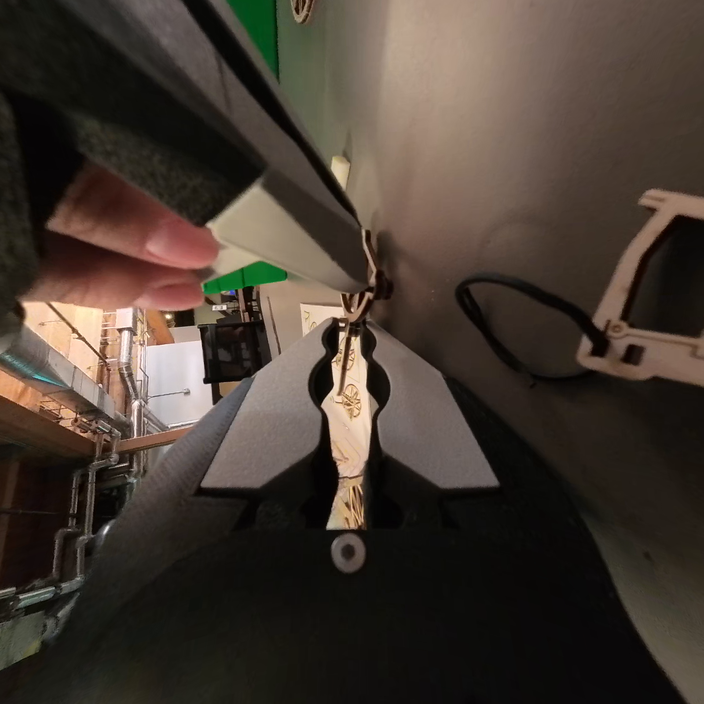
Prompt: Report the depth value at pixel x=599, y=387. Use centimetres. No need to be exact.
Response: 6 cm.

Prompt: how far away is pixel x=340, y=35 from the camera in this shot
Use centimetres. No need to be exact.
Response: 14 cm.

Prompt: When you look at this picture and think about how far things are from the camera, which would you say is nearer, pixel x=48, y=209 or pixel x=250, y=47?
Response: Pixel x=48, y=209.

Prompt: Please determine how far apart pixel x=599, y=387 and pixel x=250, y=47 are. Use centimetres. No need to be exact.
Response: 10 cm.

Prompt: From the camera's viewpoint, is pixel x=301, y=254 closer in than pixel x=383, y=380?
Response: Yes.

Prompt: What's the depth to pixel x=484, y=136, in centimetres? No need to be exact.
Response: 7 cm.

